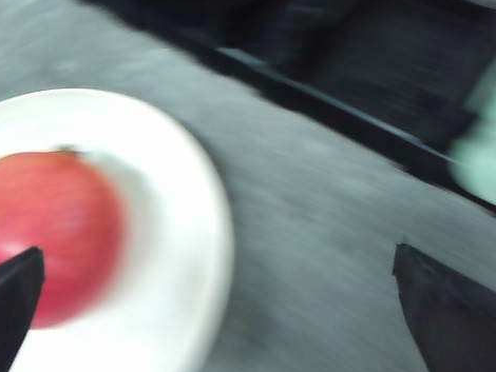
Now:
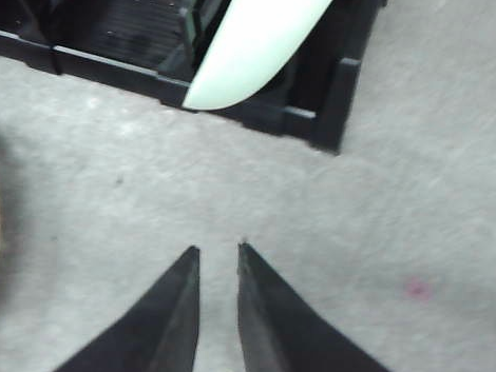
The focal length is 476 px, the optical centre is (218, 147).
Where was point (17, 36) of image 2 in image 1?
[259, 64]
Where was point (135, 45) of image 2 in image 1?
[376, 97]
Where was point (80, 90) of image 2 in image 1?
[307, 131]
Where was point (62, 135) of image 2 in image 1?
[284, 176]
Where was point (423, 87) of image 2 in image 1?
out of view
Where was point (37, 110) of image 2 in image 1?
[259, 142]
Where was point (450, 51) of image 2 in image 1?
out of view
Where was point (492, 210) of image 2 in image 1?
out of view
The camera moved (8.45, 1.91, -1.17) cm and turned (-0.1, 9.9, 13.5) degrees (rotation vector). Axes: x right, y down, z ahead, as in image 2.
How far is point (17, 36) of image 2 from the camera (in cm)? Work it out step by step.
Same point in image 1: (259, 64)
Lens distortion: small
With the camera's turn undone = (259, 64) rotated by (0.1, -9.9, -13.5) degrees = (157, 65)
Parallax in x = 157 - 17 = 140 px
Pixels from centre = 157 - 218 = -61 px
Depth = (focal length × move right - pixels from centre × move ahead) / parallax = (476 × 8.45 - (-61) × (-1.17)) / 140 = (4022.2 - 71.37) / 140 = 3950.83 / 140 = 28.2 cm
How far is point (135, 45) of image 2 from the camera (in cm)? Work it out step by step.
Same point in image 1: (376, 97)
Lens distortion: small
With the camera's turn undone = (376, 97) rotated by (0.1, -9.9, -13.5) degrees = (274, 73)
Parallax in x = 274 - 135 = 139 px
Pixels from centre = 274 - 218 = 56 px
Depth = (focal length × move right - pixels from centre × move ahead) / parallax = (476 × 8.45 - 56 × (-1.17)) / 139 = (4022.2 - (-65.52)) / 139 = 4087.72 / 139 = 29.4 cm
